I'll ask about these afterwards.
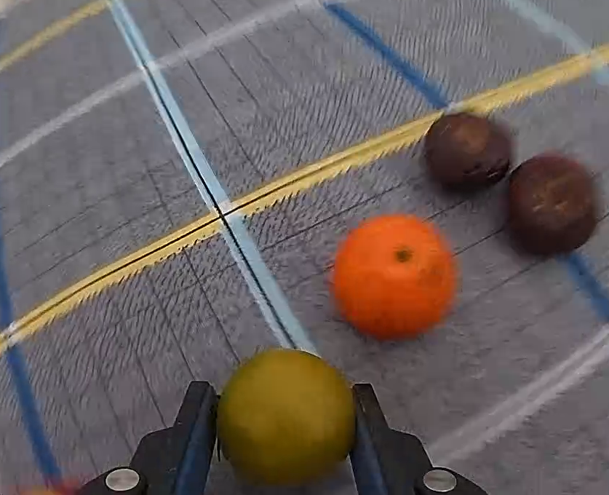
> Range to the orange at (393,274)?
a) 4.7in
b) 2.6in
a
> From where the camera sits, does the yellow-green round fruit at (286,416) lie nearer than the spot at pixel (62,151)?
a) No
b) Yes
b
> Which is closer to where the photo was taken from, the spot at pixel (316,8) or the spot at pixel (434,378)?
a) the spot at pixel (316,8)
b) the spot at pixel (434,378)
b
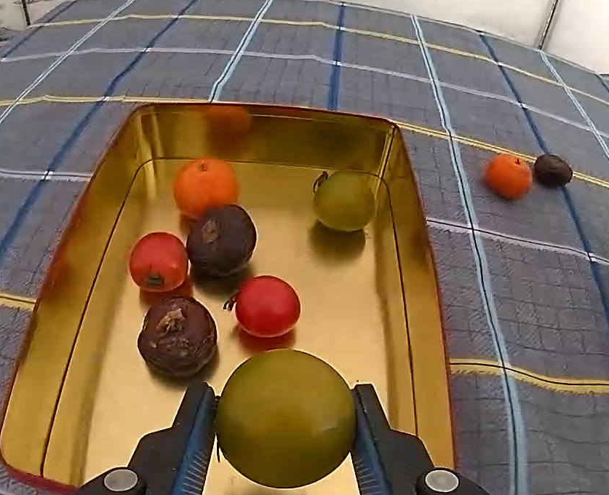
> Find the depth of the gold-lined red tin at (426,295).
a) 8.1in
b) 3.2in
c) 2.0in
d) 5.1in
a
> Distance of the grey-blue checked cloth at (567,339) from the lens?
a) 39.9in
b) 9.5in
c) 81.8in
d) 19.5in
b
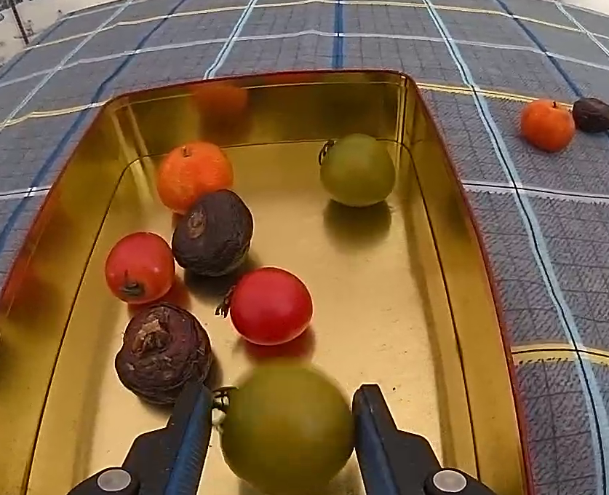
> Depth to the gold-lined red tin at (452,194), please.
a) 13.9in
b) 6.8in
b
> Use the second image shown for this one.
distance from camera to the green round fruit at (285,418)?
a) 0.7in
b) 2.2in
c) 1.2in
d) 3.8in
d
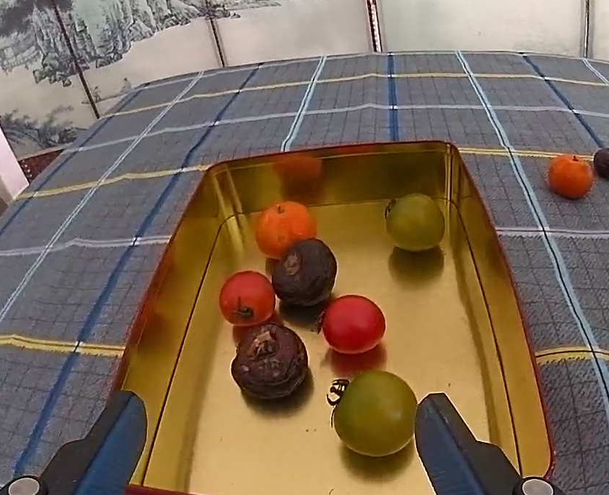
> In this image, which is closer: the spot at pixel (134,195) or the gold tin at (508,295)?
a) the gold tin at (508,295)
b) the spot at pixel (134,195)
a
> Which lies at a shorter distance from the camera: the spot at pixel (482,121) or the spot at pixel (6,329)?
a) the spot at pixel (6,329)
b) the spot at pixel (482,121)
a
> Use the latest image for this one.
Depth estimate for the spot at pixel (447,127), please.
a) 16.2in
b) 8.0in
a
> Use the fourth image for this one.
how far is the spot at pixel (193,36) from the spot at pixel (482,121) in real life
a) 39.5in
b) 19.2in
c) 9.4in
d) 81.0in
a
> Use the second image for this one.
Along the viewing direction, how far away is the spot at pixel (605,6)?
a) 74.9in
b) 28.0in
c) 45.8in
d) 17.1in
b
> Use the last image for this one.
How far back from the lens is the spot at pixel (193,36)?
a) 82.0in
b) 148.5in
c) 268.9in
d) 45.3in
d
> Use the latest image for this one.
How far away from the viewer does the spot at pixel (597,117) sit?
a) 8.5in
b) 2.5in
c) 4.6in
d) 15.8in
d
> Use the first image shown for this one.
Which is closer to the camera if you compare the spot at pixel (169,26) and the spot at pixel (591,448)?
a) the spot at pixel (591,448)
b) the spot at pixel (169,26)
a
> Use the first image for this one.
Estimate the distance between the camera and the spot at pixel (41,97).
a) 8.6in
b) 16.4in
a
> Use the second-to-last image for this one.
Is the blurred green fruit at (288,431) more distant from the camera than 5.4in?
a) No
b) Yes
a
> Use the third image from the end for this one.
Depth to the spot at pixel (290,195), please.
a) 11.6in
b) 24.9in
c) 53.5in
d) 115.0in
a
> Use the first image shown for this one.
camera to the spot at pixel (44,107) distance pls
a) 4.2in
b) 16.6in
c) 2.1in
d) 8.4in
d
